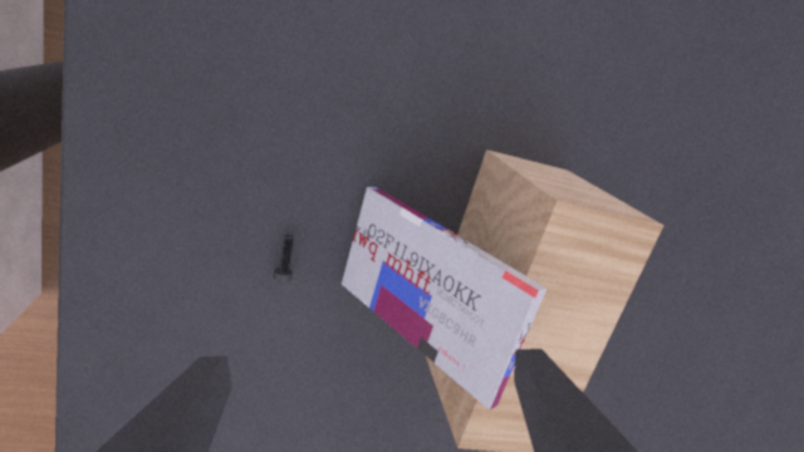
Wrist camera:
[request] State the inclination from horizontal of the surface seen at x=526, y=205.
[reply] 90 degrees.
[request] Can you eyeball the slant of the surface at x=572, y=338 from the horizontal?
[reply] 0 degrees.
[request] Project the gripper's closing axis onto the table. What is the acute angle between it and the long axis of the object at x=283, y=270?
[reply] 76 degrees.
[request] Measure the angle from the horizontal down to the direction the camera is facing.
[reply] 66 degrees.
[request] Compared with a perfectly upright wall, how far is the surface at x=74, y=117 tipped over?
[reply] 90 degrees.
